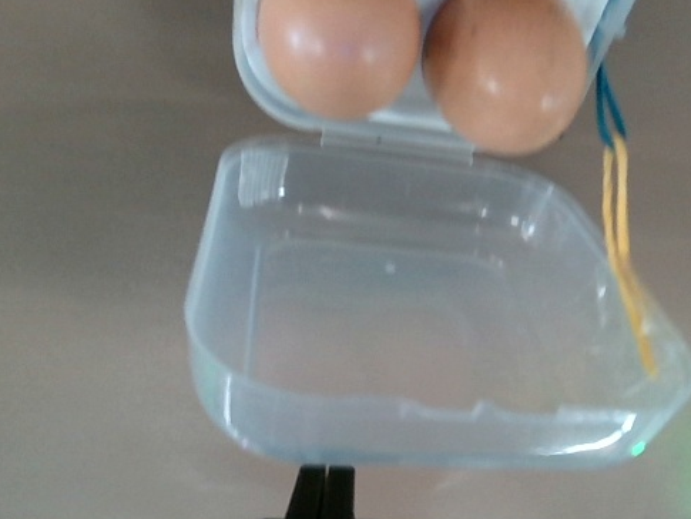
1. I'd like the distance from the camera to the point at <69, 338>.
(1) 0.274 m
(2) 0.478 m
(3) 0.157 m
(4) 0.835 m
1
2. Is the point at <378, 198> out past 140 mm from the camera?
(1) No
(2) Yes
2
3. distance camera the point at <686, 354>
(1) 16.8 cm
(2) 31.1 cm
2
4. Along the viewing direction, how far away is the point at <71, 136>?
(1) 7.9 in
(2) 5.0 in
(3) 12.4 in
1
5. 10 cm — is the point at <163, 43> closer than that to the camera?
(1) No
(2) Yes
1
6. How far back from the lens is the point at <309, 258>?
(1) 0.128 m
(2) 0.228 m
2
